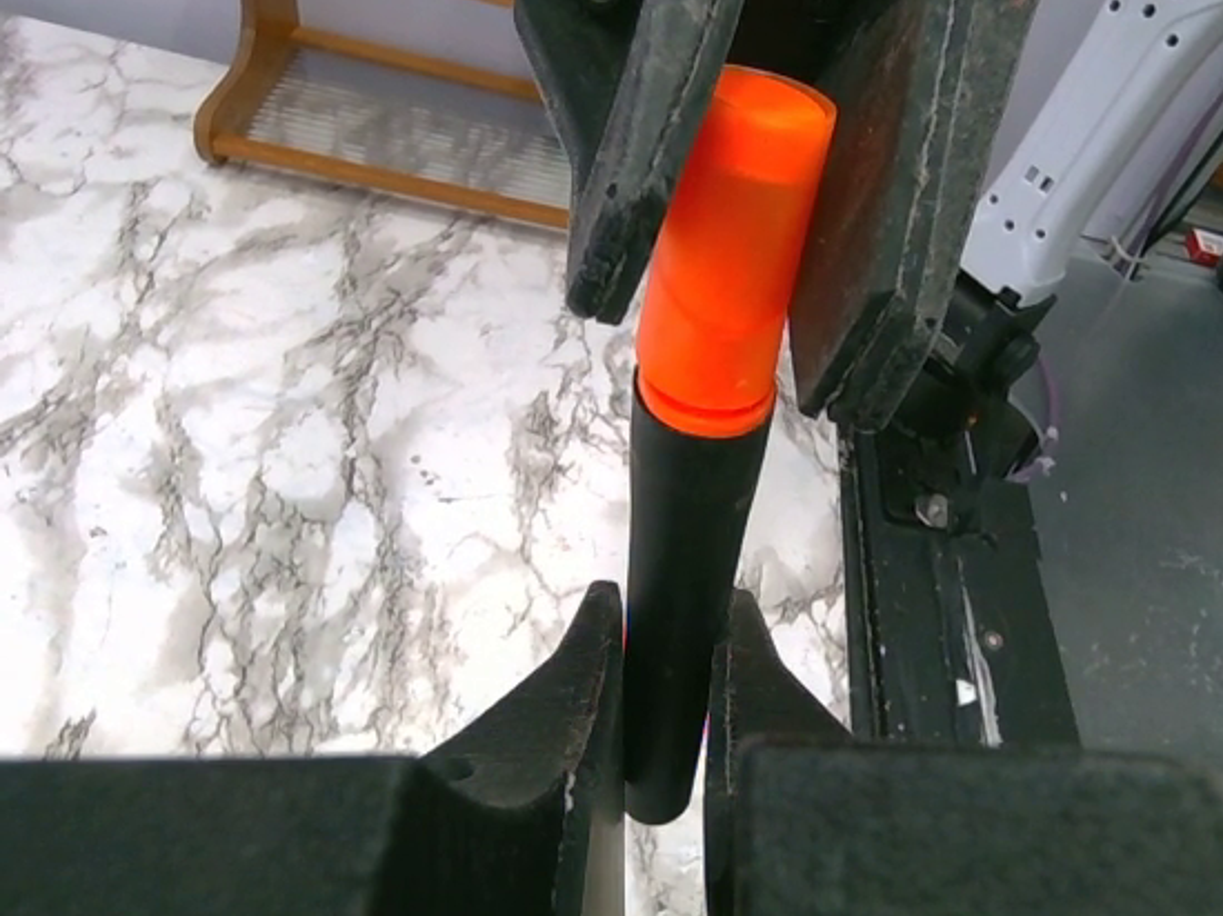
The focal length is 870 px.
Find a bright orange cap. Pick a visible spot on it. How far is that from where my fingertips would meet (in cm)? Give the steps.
Where the fingertips would meet: at (679, 606), depth: about 14.9 cm
Bright orange cap: at (739, 216), depth: about 8.5 cm
Ahead = object depth - fingertip depth = 8.5 - 14.9 = -6.4 cm
Right of the fingertips: about 0.9 cm
Down from the fingertips: about -4.6 cm
Distance = sqrt(ahead^2 + right^2 + down^2) = sqrt((-6.4)^2 + 0.9^2 + (-4.6)^2) = 7.9 cm
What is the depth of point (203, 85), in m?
0.700
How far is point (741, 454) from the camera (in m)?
0.098
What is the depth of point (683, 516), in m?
0.101
